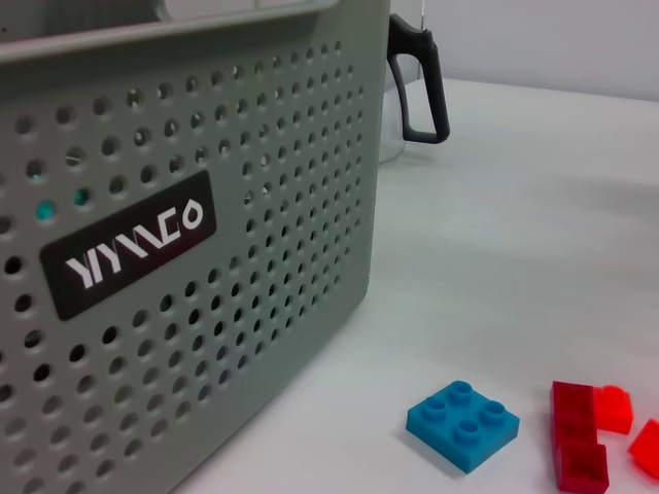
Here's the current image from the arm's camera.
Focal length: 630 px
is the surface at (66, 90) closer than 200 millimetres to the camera Yes
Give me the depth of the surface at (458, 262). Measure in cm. 38.6 centimetres
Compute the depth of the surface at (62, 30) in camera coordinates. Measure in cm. 39.3 centimetres
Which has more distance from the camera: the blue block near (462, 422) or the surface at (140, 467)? The blue block near (462, 422)
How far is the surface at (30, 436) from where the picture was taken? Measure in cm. 16.2 centimetres
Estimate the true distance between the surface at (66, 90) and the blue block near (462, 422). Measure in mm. 183 millimetres
